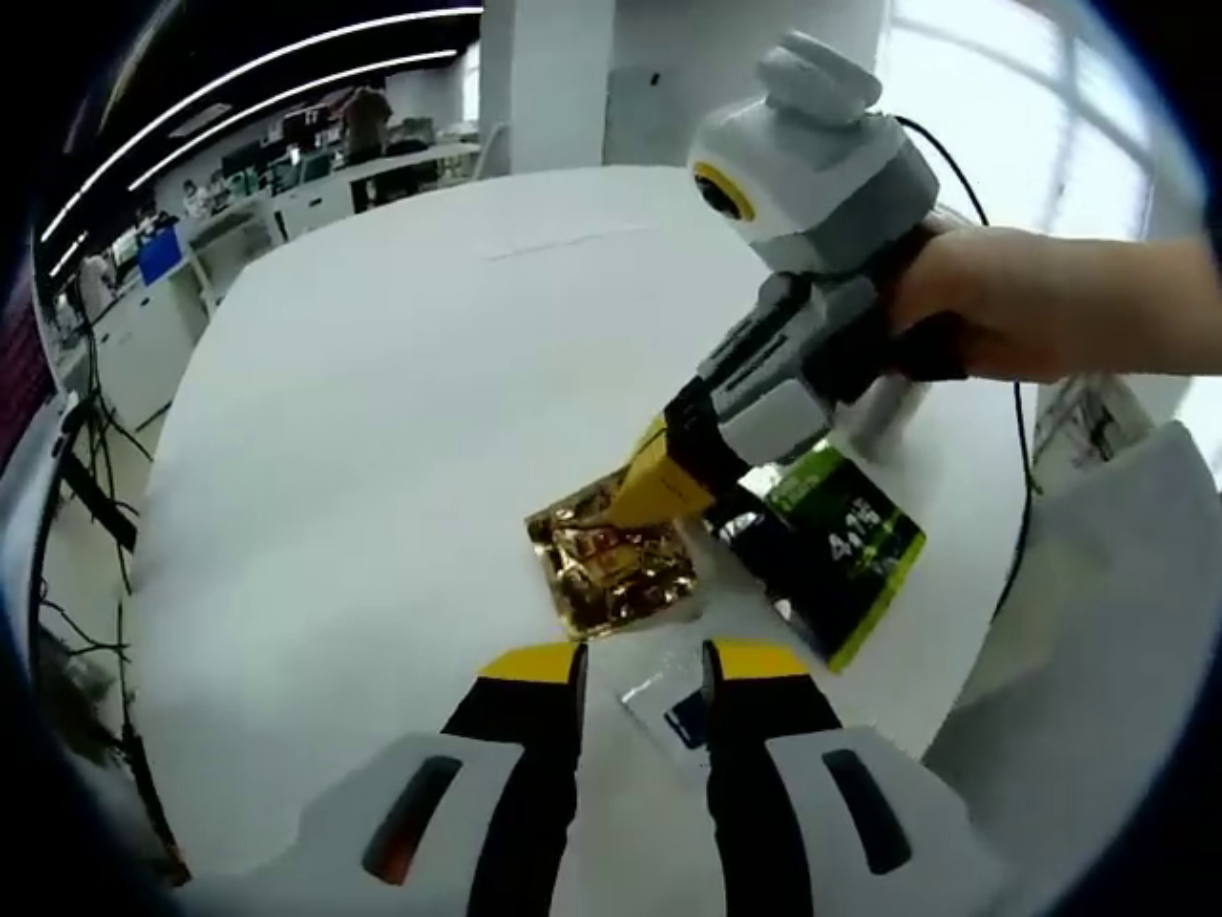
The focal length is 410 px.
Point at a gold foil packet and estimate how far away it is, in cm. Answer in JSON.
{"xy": [613, 577], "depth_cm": 17.2}
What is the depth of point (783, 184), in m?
0.085
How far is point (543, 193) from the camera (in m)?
0.676
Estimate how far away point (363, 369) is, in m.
0.282
